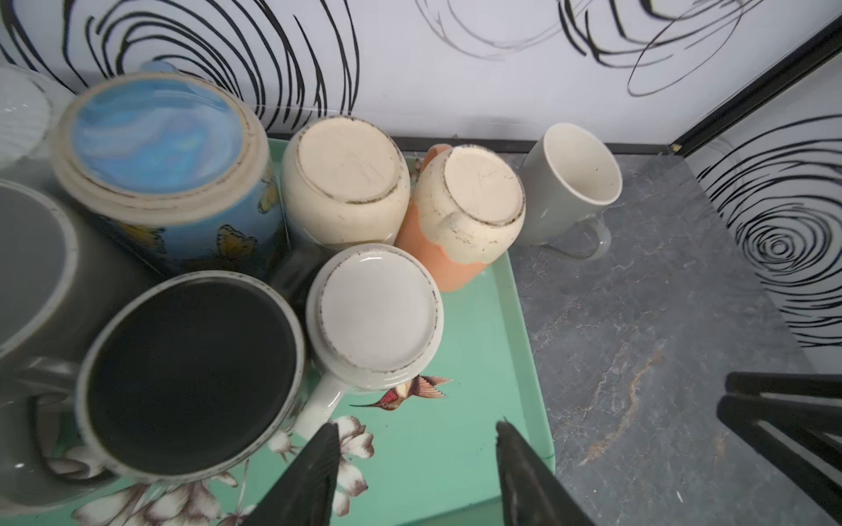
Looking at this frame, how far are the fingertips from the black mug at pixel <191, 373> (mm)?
98
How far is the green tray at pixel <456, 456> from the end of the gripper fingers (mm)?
165
